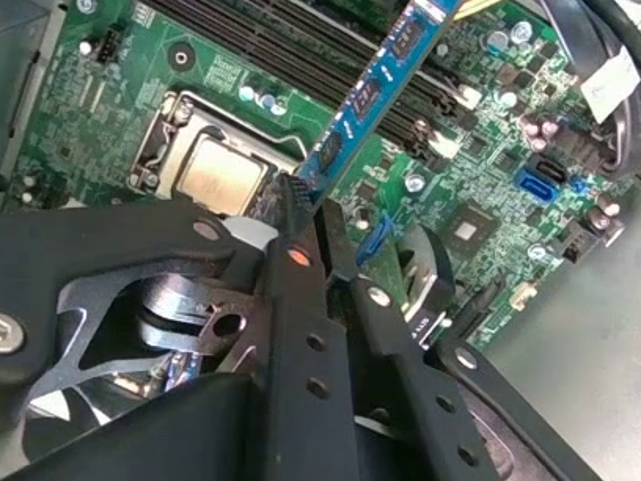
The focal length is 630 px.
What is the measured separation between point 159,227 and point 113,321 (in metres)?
0.02

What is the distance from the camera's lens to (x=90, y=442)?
6.9cm

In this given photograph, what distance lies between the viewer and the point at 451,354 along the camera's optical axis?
0.404ft

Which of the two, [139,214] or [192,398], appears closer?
[192,398]

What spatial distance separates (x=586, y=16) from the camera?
186 millimetres

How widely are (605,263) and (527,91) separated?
80mm

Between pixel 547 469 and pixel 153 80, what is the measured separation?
21.7 cm

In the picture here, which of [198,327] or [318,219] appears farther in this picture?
[318,219]

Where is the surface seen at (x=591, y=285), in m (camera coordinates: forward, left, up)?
(0.278, -0.115, -0.019)

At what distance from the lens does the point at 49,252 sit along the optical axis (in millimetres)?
89

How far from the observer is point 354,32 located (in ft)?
0.80

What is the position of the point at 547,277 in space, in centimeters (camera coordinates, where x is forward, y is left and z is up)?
(30.2, -10.5, -1.7)

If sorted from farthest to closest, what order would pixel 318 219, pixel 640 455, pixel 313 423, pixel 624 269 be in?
1. pixel 624 269
2. pixel 640 455
3. pixel 318 219
4. pixel 313 423

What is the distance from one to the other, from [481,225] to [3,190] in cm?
22.9

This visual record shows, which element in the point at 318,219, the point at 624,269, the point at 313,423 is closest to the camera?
the point at 313,423

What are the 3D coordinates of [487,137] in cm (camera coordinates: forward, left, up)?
(27.2, -7.0, 4.3)

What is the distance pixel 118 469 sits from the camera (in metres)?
0.07

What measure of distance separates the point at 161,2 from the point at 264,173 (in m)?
0.08

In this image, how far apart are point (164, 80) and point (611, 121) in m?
0.17

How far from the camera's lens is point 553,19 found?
0.604 ft

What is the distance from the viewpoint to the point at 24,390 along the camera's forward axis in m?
0.07

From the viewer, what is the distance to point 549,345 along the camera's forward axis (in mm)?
286

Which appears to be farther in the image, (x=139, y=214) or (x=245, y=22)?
(x=245, y=22)
